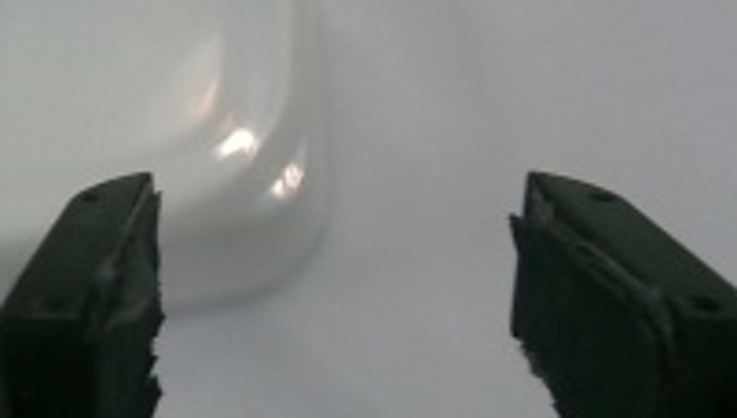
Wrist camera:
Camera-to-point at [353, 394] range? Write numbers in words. nineteen centimetres
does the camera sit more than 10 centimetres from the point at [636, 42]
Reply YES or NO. YES
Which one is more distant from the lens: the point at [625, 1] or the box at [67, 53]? the point at [625, 1]
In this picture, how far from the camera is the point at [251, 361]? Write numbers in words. twenty centimetres
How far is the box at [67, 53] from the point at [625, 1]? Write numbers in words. fifteen centimetres
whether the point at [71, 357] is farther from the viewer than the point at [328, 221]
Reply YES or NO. NO
